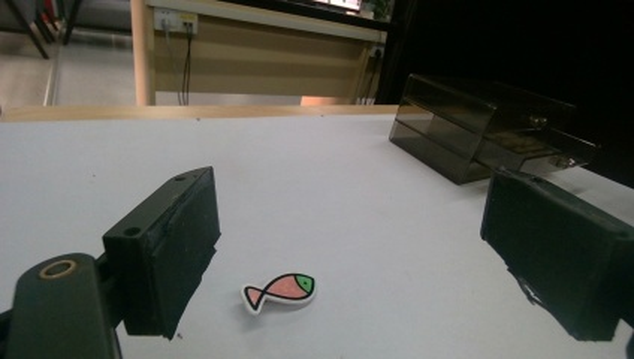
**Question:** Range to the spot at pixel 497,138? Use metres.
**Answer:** about 0.396 m

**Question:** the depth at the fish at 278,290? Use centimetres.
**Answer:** about 20.3 cm

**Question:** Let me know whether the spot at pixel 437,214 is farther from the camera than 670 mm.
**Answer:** no

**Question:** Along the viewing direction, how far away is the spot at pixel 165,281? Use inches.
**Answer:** about 2.7 in

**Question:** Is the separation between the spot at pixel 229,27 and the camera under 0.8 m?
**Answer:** no

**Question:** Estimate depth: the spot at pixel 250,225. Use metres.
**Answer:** about 0.265 m

